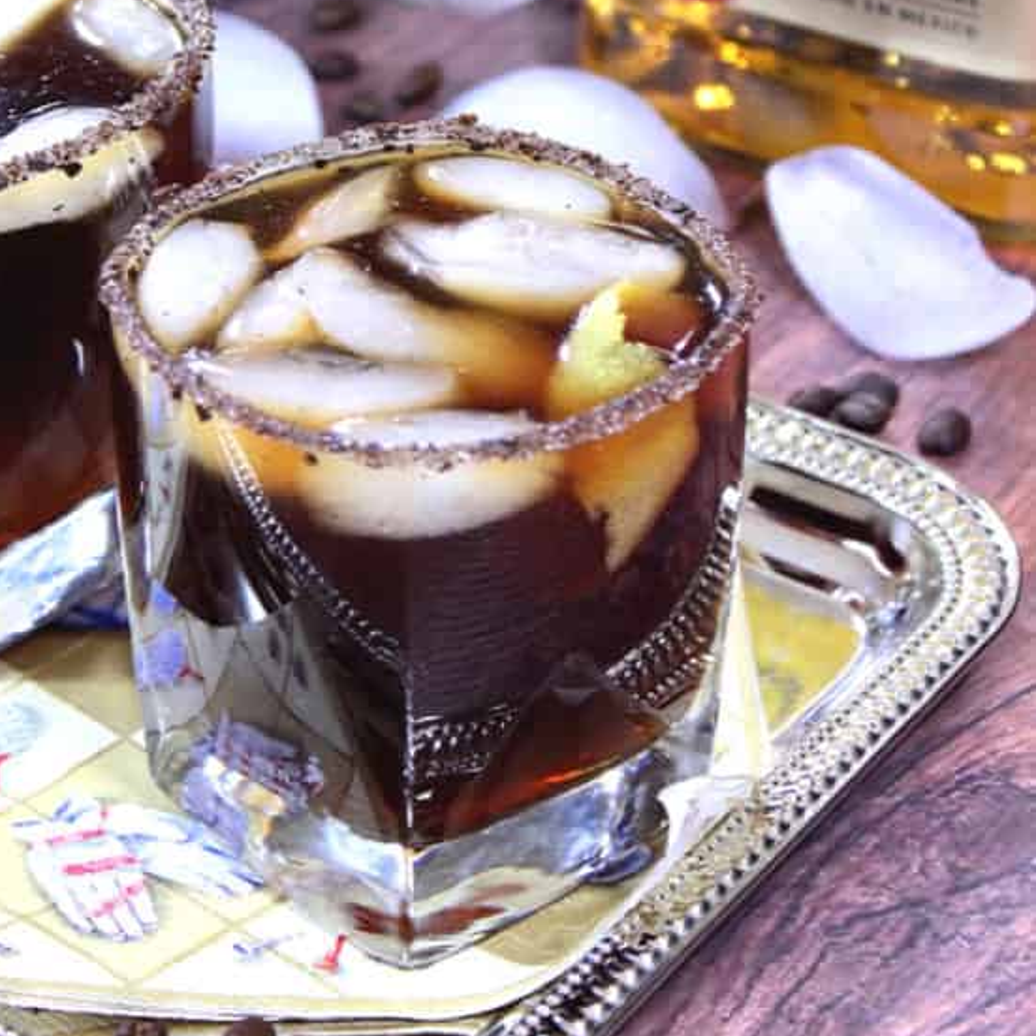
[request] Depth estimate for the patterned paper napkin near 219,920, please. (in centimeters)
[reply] 67.8 cm
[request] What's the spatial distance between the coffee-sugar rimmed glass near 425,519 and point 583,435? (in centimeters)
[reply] 2.3 cm
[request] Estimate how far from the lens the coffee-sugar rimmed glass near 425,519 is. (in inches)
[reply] 25.1 in
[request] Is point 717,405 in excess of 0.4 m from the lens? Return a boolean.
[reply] true
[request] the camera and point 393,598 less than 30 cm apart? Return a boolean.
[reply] false
